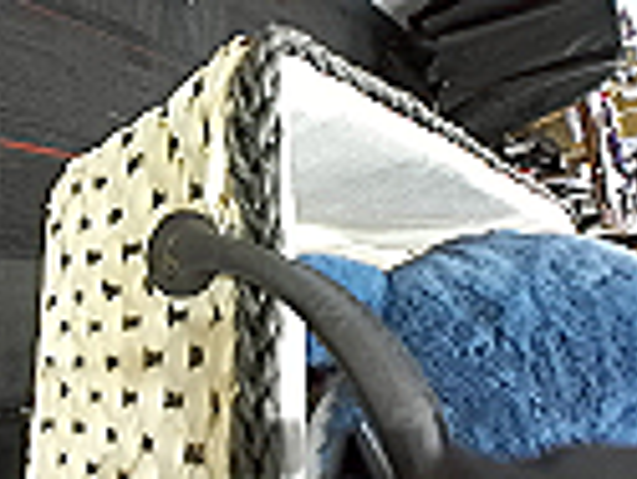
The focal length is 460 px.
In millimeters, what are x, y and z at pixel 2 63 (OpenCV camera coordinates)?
(-643, -358, 902)

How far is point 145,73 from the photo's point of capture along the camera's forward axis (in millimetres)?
1180

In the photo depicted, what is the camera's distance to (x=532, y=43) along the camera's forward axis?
1445 mm

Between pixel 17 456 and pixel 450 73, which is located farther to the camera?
pixel 450 73

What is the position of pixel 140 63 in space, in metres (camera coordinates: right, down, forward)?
(-0.463, -0.457, 1.174)

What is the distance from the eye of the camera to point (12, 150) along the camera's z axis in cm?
88.8

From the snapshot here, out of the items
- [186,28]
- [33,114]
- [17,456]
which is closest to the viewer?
[17,456]

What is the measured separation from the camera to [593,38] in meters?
1.343

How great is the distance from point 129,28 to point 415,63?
1390mm

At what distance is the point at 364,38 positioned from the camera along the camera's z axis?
2.180 m

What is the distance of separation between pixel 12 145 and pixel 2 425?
1.829 feet

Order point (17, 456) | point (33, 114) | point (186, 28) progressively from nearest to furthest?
point (17, 456) < point (33, 114) < point (186, 28)

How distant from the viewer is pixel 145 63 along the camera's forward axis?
1.185 meters

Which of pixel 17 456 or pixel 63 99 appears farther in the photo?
pixel 63 99

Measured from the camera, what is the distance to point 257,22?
1.552 meters

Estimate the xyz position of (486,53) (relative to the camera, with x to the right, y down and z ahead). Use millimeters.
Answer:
(545, -604, 1527)

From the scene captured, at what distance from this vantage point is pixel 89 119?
103.3cm

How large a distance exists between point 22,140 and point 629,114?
2351 millimetres

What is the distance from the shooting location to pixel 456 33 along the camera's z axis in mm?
1604

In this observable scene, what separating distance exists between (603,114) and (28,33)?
198.3cm

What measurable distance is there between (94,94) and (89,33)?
154mm

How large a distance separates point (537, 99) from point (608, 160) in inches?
23.17

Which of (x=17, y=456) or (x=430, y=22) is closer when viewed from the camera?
(x=17, y=456)
